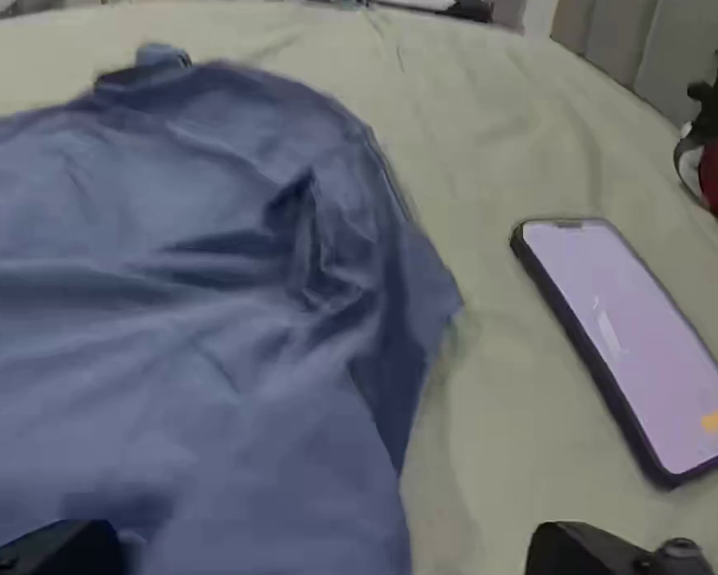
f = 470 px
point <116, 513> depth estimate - 14.1 cm
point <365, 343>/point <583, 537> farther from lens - point <365, 343>
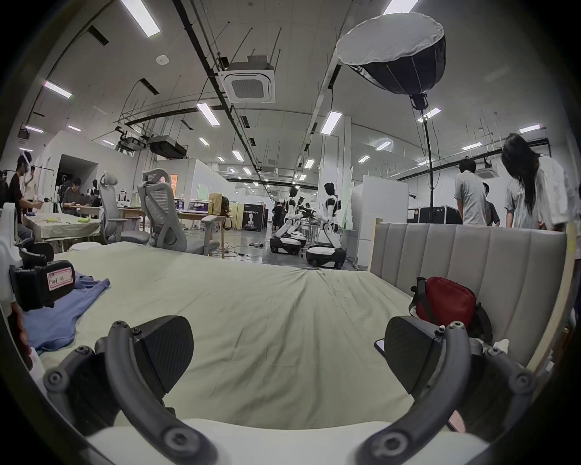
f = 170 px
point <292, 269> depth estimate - 103.6 cm
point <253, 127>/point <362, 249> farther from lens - point <253, 127>
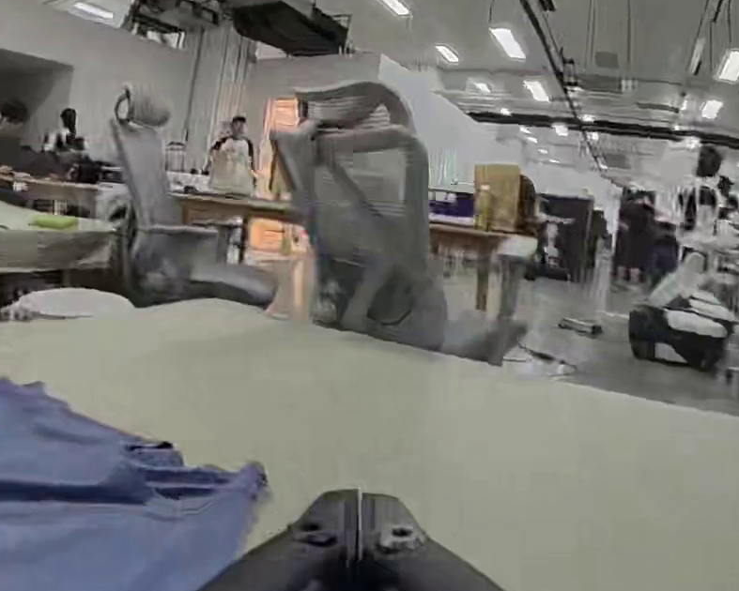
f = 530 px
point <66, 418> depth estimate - 55.9 cm
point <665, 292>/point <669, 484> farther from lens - point <665, 292>
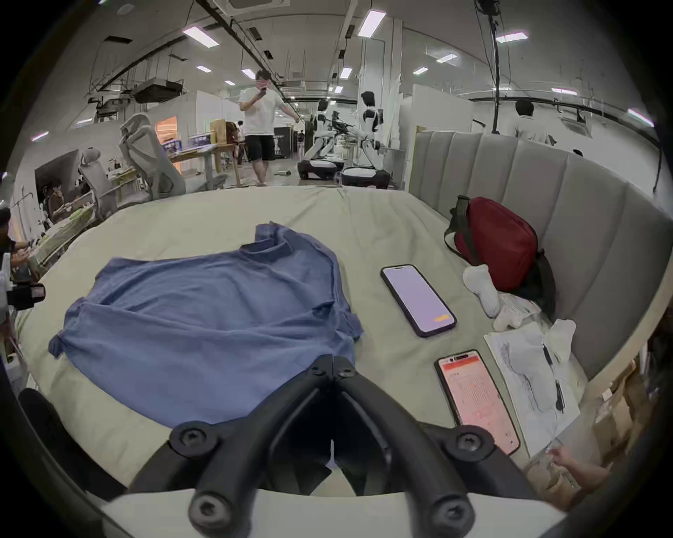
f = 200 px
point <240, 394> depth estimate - 17.1 cm
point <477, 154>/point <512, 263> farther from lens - point <477, 154>
